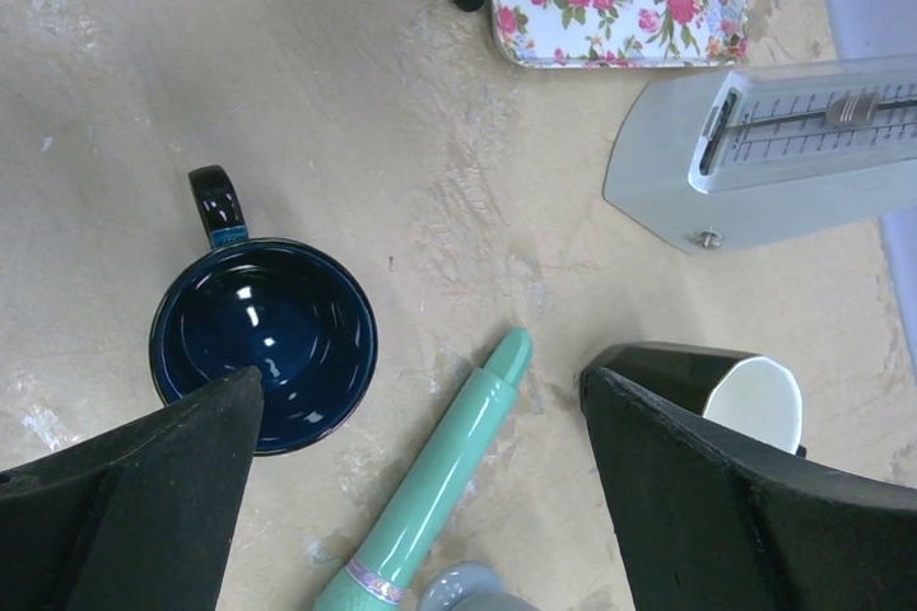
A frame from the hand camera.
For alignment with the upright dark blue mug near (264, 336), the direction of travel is left.
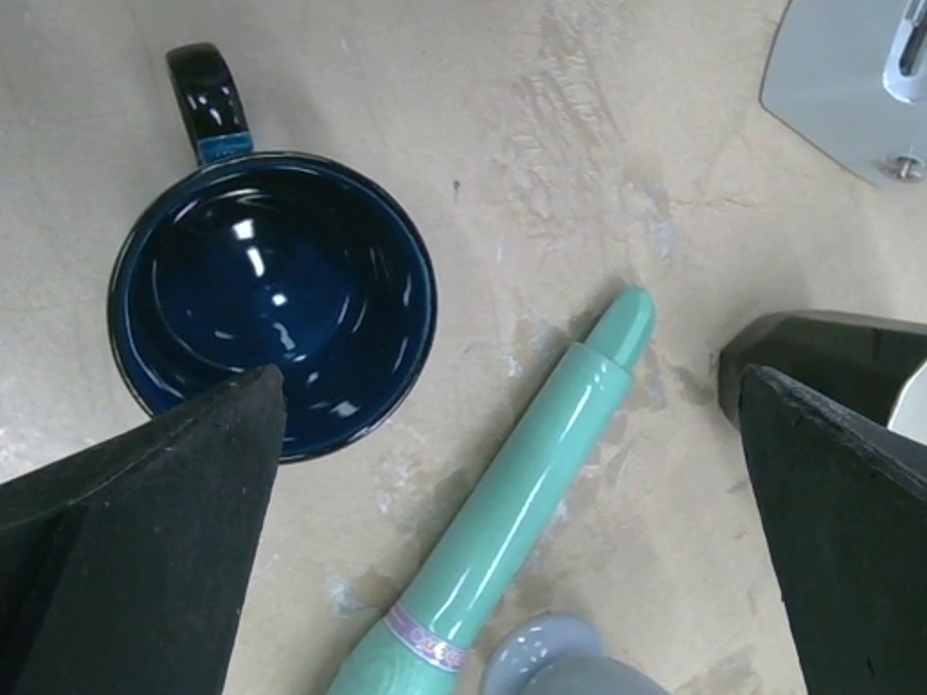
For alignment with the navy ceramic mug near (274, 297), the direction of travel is left.
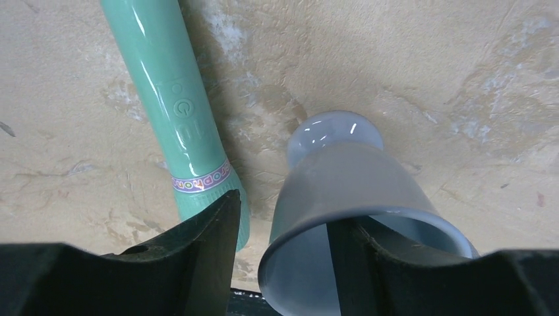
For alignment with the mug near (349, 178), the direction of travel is right.
